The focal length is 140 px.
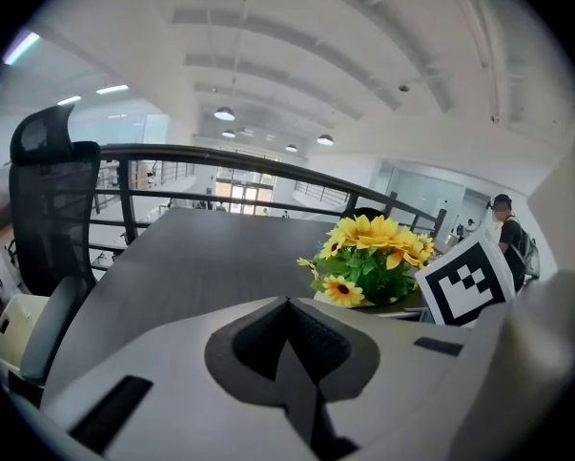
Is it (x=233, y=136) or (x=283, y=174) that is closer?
(x=283, y=174)

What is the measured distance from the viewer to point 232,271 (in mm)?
292

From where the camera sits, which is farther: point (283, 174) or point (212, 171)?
point (212, 171)

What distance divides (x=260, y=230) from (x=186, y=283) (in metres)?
0.328

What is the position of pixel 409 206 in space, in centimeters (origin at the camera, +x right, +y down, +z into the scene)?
(138.4, -26.2, 134.6)

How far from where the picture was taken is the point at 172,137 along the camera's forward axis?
11.893ft

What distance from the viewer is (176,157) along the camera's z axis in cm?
52.0

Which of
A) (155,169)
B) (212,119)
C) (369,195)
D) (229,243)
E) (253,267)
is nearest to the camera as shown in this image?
(253,267)

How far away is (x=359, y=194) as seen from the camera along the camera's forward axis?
999 mm

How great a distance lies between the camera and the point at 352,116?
397.8 centimetres

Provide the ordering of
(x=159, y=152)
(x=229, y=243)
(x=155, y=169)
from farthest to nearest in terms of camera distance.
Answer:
(x=155, y=169), (x=159, y=152), (x=229, y=243)

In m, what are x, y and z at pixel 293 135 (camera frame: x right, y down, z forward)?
(0.263, -4.247, 5.718)

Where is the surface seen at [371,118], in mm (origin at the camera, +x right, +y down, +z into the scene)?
(2803, -3690, 3667)

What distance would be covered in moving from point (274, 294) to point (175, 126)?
631.1 cm

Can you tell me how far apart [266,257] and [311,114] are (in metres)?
6.066

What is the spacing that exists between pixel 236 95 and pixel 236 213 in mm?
5652

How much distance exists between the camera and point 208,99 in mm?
3658

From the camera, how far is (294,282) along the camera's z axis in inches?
12.06

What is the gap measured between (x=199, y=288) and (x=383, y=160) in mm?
5390

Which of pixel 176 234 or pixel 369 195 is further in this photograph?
pixel 369 195

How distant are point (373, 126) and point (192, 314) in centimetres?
578.0

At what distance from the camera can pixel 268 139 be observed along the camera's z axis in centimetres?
575.5

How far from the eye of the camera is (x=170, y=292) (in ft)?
0.644
